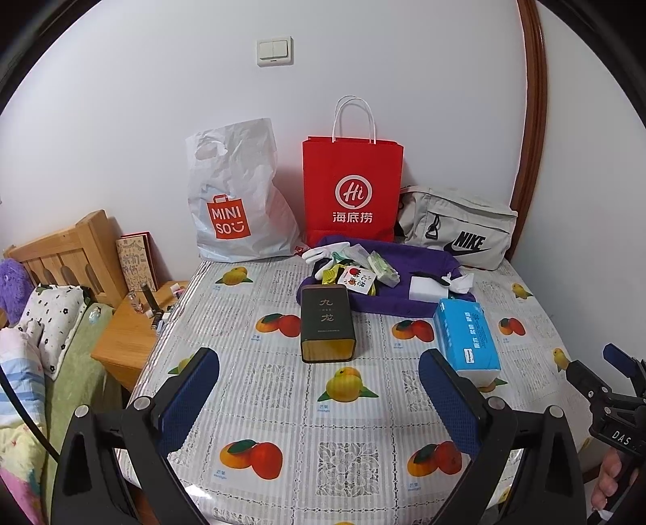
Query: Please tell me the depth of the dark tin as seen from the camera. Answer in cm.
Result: 36.5 cm
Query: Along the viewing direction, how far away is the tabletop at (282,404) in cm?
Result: 32.2 cm
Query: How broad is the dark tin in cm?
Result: 7.8 cm
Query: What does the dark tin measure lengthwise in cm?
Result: 13.2 cm
